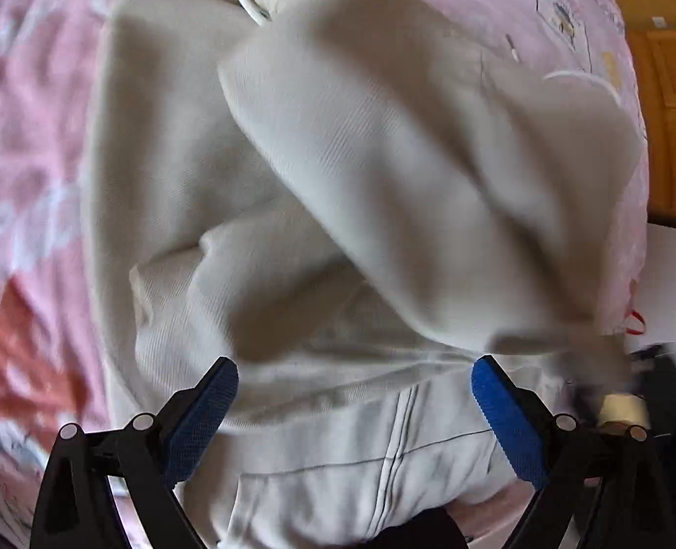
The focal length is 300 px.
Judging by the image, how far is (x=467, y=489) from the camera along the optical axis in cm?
29.1

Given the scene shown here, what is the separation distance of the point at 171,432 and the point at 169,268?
3.89 inches

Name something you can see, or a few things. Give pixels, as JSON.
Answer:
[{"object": "cream hoodie", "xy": [299, 195]}, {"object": "sleeve", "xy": [398, 161]}]

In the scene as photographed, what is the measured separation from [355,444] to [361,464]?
27 mm

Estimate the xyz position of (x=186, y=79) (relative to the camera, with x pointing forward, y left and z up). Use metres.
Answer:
(0.121, 0.083, 0.104)

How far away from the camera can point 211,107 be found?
129 mm

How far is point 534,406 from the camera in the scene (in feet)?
0.220

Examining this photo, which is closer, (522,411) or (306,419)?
(522,411)

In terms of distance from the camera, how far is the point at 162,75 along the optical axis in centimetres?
11.6

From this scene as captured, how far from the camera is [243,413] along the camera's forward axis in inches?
6.24

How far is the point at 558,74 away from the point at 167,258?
393mm

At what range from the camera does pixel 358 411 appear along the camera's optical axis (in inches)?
7.78

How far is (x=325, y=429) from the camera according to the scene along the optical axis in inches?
7.56

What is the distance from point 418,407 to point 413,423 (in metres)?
0.016

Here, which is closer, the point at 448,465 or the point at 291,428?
the point at 291,428

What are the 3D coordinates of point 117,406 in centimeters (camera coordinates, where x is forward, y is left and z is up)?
(13.3, 13.5, -7.9)

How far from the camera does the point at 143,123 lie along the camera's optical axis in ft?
0.396

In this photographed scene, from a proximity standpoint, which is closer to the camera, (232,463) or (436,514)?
(232,463)
